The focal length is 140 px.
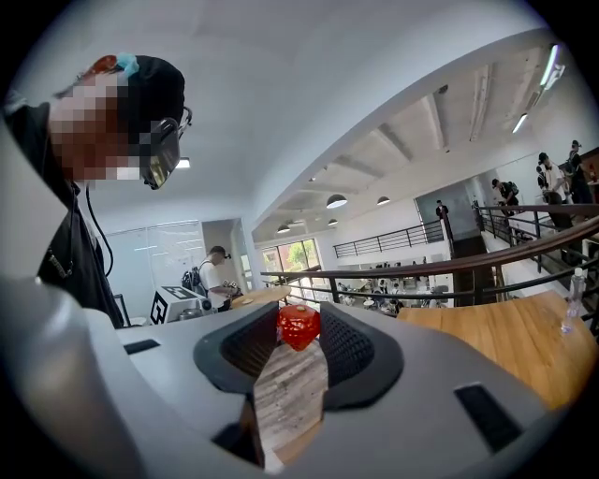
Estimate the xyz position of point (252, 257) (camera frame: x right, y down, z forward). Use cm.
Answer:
(-92.5, 31.9, 265.4)

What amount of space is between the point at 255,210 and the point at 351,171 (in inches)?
121.25

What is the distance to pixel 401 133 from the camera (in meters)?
2.523

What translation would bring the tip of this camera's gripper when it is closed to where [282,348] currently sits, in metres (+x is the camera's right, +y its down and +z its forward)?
(-0.222, 1.313, 1.448)

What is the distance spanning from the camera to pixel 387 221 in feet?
16.277

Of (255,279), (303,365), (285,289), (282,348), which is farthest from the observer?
(255,279)

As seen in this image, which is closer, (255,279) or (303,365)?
(303,365)

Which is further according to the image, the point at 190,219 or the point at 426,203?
the point at 426,203

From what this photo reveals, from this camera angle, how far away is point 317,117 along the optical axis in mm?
1008

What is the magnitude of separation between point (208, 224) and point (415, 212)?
19.595 ft

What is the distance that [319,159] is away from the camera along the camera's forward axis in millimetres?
1107

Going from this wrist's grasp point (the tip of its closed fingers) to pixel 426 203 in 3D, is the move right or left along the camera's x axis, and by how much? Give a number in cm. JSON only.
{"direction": "right", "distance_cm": 426.4}

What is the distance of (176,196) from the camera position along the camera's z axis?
2.072 metres

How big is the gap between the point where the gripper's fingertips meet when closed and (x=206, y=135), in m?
2.648

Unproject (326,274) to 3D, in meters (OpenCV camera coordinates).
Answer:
(0.267, 0.344, 1.430)

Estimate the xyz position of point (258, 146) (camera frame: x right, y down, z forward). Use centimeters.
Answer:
(-65.7, -150.8, 197.0)

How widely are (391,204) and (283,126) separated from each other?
489.9 cm

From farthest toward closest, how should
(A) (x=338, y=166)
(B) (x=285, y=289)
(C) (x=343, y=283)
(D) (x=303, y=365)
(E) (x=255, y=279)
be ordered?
1. (C) (x=343, y=283)
2. (A) (x=338, y=166)
3. (E) (x=255, y=279)
4. (B) (x=285, y=289)
5. (D) (x=303, y=365)

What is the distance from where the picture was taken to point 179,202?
2092mm

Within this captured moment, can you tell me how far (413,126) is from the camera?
2.257 m

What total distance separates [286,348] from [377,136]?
433.3 cm

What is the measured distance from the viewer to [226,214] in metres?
2.477

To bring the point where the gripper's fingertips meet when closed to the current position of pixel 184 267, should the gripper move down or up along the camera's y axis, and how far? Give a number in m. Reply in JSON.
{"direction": "down", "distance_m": 0.382}

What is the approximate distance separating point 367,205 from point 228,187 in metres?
5.039

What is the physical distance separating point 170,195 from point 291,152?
2378 mm

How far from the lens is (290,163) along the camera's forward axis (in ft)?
4.615

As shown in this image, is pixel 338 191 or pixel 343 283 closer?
pixel 338 191
